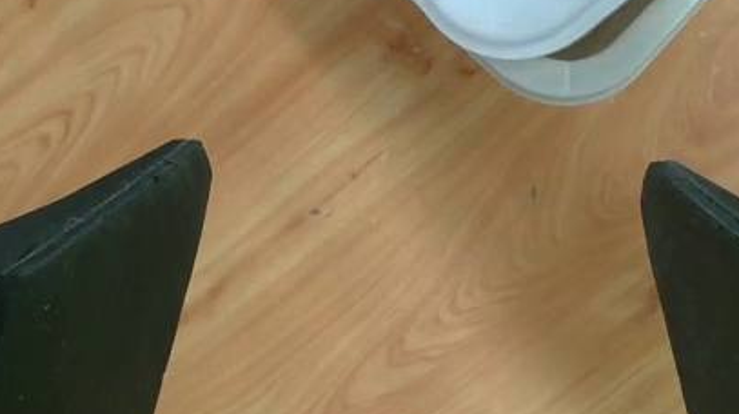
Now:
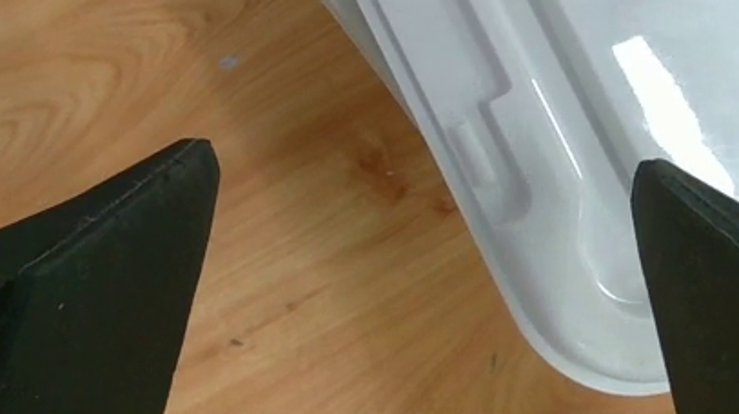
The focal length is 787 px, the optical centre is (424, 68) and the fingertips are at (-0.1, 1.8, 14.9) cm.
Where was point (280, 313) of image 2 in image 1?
[346, 182]
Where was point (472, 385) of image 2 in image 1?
[519, 217]
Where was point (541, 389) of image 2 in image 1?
[579, 211]
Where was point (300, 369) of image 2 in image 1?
[371, 225]
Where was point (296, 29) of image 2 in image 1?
out of view
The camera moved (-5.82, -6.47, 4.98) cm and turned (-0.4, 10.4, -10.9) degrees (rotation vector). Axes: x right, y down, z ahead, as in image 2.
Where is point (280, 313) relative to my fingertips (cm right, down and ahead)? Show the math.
Same point in image 1: (346, 182)
Lens distortion: small
Corrected for the turn = (346, 182) rotated by (0.4, -10.4, 10.9) degrees = (178, 149)
Disparity in y = 149 - 313 = -164 px
Pixels from centre = 149 - 68 = 81 px
Depth = (focal length · move down - pixels from centre · move ahead) / disparity = (787 · (-6.47) - 81 · 4.98) / (-164) = (-5091.89 - 403.38) / (-164) = -5495.27 / (-164) = 33.5 cm
Right of the camera = (x - centre x) · depth / focal length = (280 - 424) · 33.5 / 787 = -6.1 cm
Down from the camera = (y - centre y) · depth / focal length = (313 - 68) · 33.5 / 787 = 10.4 cm
From the fingertips = (right, down, depth) - fingertips = (-6.1, 10.4, 33.5) - (-0.1, 1.8, 14.9) = (-6.0, 8.6, 18.6) cm
Between the fingers? no
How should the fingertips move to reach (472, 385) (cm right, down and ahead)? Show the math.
Same point in image 1: (519, 217)
Lens distortion: small
Corrected for the turn = (519, 217) rotated by (0.4, -10.4, 10.9) degrees = (347, 213)
Disparity in y = 213 - 385 = -172 px
Pixels from centre = 213 - 68 = 145 px
Depth = (focal length · move down - pixels from centre · move ahead) / disparity = (787 · (-6.47) - 145 · 4.98) / (-172) = (-5091.89 - 722.1) / (-172) = -5813.99 / (-172) = 33.8 cm
Right of the camera = (x - centre x) · depth / focal length = (472 - 424) · 33.8 / 787 = 2.1 cm
Down from the camera = (y - centre y) · depth / focal length = (385 - 68) · 33.8 / 787 = 13.6 cm
From the fingertips = (right, down, depth) - fingertips = (2.1, 13.6, 33.8) - (-0.1, 1.8, 14.9) = (2.2, 11.8, 18.9) cm
Between the fingers? no
